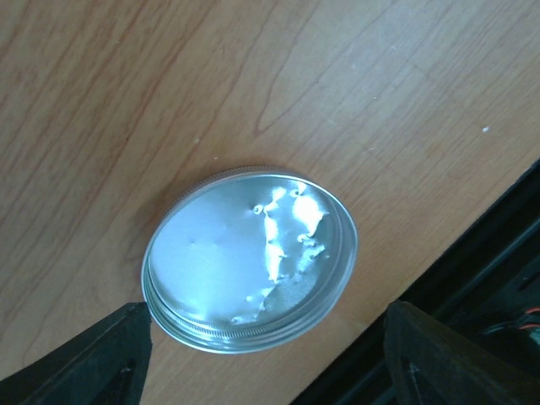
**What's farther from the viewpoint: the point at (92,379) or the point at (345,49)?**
point at (345,49)

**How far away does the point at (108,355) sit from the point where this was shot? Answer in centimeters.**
6.6

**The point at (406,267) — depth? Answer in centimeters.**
17.2

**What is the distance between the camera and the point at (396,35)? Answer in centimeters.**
11.6

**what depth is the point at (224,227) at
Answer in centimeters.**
13.2

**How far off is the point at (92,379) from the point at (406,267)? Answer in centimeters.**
15.4

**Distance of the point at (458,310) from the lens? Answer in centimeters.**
19.7

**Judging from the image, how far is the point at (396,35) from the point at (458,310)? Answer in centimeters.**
16.3

